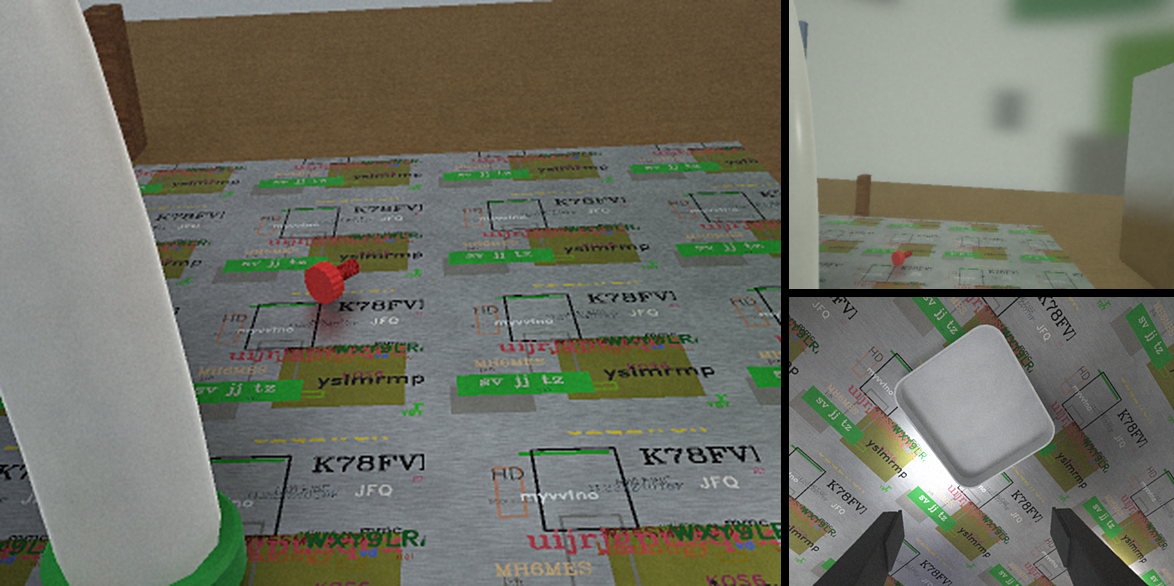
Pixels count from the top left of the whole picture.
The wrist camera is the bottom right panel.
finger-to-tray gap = 23.8cm
